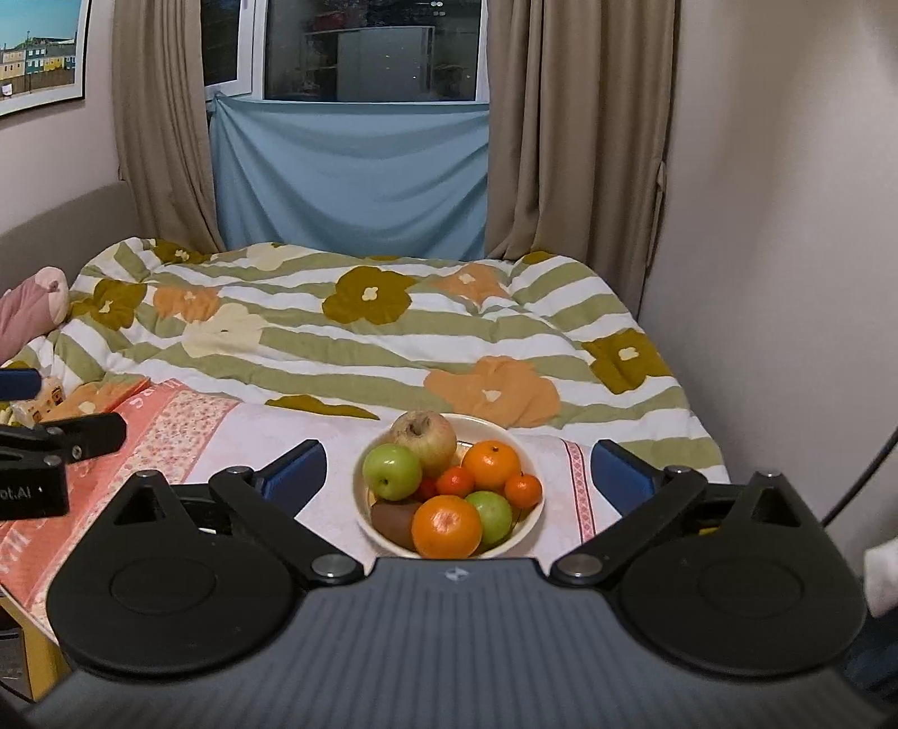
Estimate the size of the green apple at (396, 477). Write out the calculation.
Actual span ≈ 5.5 cm
Opposite edges: (372, 448), (411, 494)
Span in pixels = √((411 − 372)² + (494 − 448)²) = 60 px
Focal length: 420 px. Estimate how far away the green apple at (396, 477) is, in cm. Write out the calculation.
Depth = focal length × actual span ÷ span in pixels = 420 × 5.5 ÷ 60 = 38.5 cm
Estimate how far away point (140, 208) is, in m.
1.354
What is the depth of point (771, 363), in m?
0.776
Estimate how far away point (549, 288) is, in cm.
121.8
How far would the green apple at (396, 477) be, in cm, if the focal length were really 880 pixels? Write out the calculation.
Depth = focal length × actual span ÷ span in pixels = 880 × 5.5 ÷ 60 = 80.7 cm
